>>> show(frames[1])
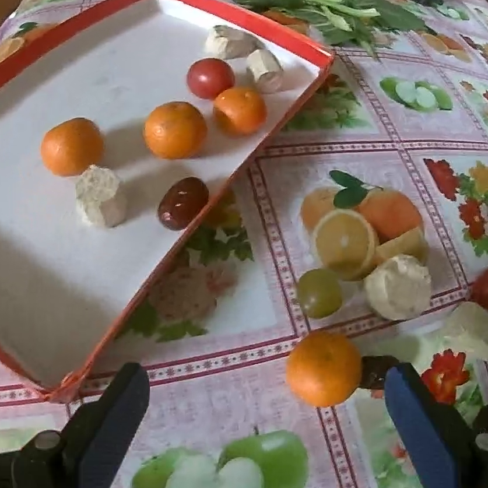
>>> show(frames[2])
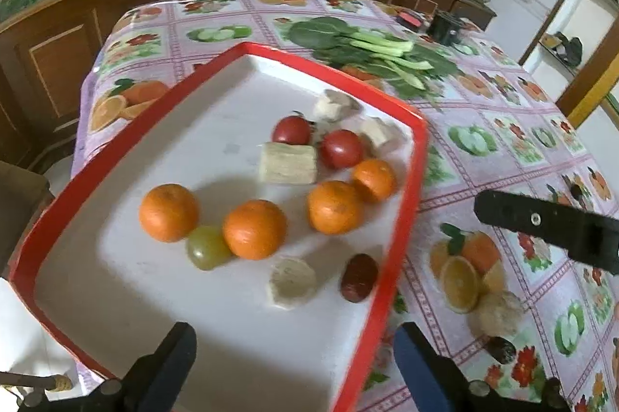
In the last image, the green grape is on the left.
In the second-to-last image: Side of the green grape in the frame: right.
